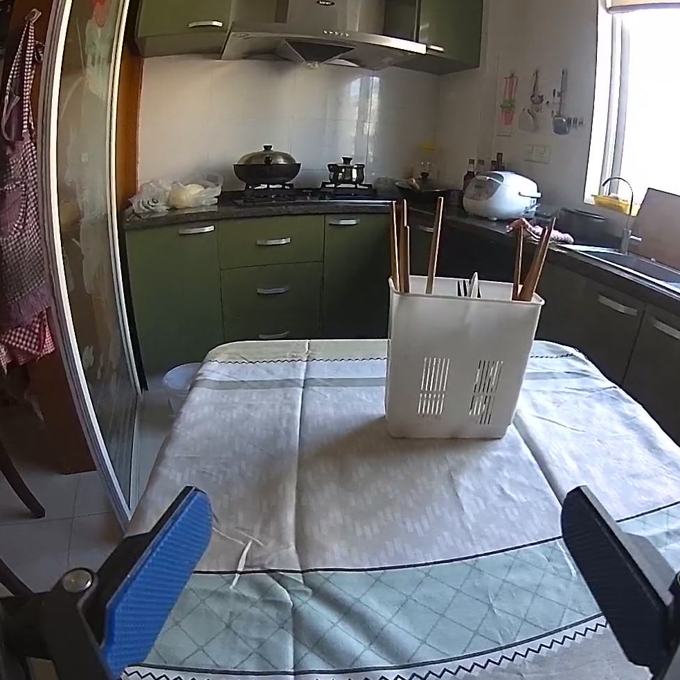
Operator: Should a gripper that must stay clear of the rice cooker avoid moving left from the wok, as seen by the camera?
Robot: No
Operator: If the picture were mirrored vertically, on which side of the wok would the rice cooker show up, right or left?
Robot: Right
